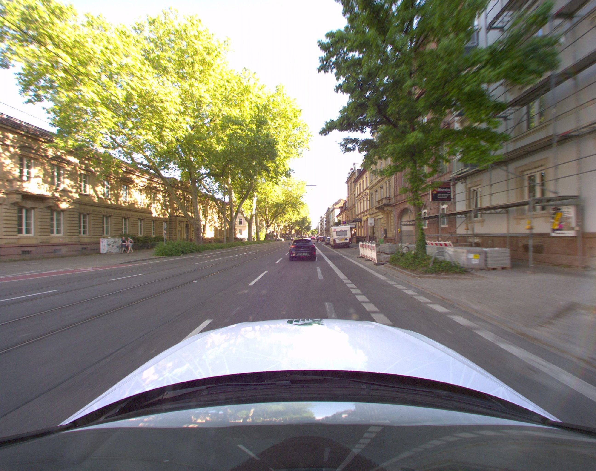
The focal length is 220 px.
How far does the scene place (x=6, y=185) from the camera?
56.4ft

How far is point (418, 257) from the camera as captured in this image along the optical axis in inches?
371

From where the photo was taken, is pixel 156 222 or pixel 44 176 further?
pixel 156 222

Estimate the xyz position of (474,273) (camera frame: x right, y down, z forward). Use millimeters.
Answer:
(5956, 1341, 7712)

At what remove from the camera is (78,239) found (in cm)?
2224

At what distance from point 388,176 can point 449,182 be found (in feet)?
19.9

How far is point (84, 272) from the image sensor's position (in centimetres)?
1077

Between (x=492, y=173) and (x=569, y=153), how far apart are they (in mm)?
3318

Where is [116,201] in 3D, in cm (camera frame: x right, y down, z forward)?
(-2268, -392, 2717)

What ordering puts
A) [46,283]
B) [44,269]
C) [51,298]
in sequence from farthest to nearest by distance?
[44,269] → [46,283] → [51,298]

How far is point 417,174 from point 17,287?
583 inches

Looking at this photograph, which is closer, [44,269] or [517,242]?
[517,242]

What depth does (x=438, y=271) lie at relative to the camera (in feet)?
26.3

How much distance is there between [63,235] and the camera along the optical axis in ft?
69.7

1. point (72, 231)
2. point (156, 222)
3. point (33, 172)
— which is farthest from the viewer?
point (156, 222)

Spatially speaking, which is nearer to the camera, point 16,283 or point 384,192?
point 16,283

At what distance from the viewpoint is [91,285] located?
24.7 ft

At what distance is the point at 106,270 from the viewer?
455 inches

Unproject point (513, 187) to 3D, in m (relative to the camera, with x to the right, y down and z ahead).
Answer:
(9.51, -2.09, 10.05)

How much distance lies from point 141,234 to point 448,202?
36427 millimetres

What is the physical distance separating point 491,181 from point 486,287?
6.41 metres

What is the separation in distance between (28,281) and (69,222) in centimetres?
1759

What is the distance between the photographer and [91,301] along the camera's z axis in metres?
5.52
